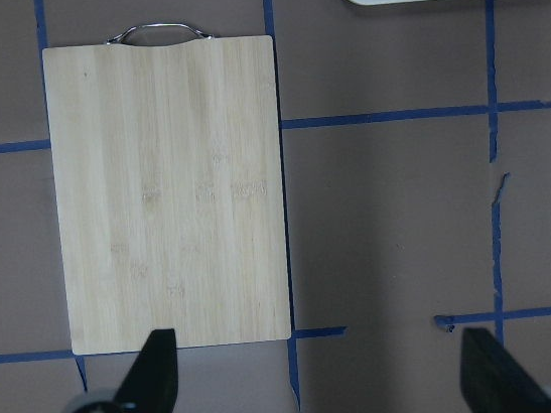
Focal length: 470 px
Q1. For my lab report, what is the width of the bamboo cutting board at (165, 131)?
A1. 24 cm, roughly.

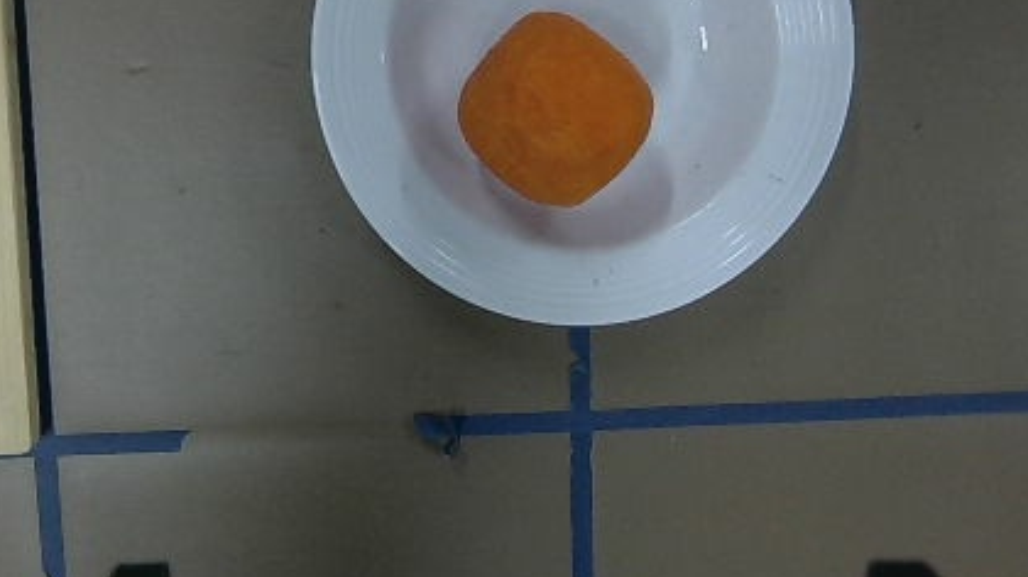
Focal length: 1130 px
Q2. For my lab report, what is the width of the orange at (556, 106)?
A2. 7 cm, roughly.

